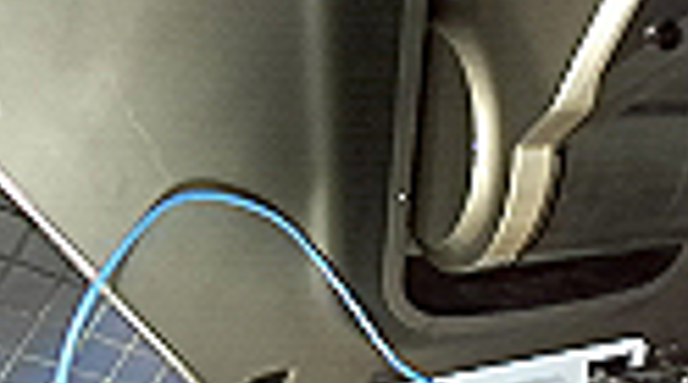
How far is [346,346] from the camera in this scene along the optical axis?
290 millimetres

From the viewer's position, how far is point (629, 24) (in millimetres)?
152

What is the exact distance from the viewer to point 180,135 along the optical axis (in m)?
0.240

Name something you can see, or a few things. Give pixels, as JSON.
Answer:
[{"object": "blue cable", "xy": [180, 197]}]

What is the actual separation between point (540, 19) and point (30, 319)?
2.036 ft

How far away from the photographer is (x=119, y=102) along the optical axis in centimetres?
23.0

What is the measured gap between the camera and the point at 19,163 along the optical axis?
0.221 meters

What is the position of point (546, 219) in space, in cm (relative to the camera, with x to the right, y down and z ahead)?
(8.3, 1.1, 19.9)

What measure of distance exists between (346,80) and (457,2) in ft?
0.216

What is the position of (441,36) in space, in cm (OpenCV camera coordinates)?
(4.1, -6.5, 20.9)

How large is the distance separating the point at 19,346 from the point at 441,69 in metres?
0.600

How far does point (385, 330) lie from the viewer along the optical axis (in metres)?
0.284

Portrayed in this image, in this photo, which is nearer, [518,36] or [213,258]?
[518,36]

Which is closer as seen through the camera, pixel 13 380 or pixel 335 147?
pixel 335 147

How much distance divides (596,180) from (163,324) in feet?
0.706

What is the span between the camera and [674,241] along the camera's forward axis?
239 millimetres

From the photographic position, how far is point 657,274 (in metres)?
0.316

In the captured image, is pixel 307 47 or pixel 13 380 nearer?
pixel 307 47
